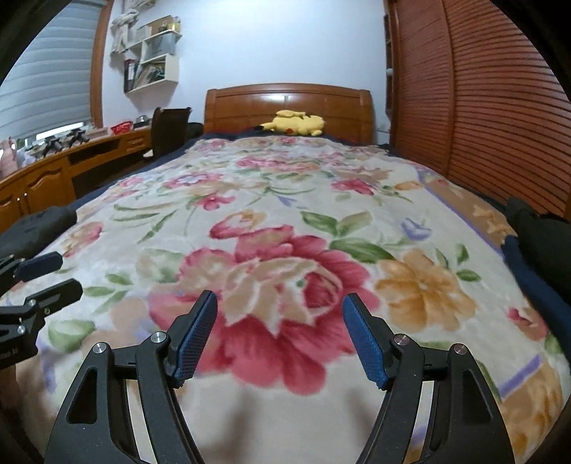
Can you tell me whether the spot at pixel (226, 260) or the spot at pixel (219, 146) is closer to the camera? Reply in plain English.
When the spot at pixel (226, 260) and the spot at pixel (219, 146) are compared by distance to the camera, the closer is the spot at pixel (226, 260).
Work out how far the spot at pixel (145, 285) is from the camera's viewpoint. Reply in plain English.
From where the picture was taken, the spot at pixel (145, 285) is about 0.244 m away.
Checking: how far is the spot at pixel (295, 330) from my camera right now? Reply in plain English.
The photo places the spot at pixel (295, 330) at a depth of 0.196 m.
What depth does the camera see the spot at pixel (386, 271) at? Reply in plain English.
In this image, the depth of the spot at pixel (386, 271) is roughly 0.265 m.
How far are the spot at pixel (379, 121) and the spot at pixel (145, 285) from each other? Reply in plain English.
The spot at pixel (379, 121) and the spot at pixel (145, 285) sit about 2.067 m from each other.
At what distance from the camera does the spot at pixel (296, 137) appear? Reply in plain English.
The spot at pixel (296, 137) sits 1.455 m from the camera.
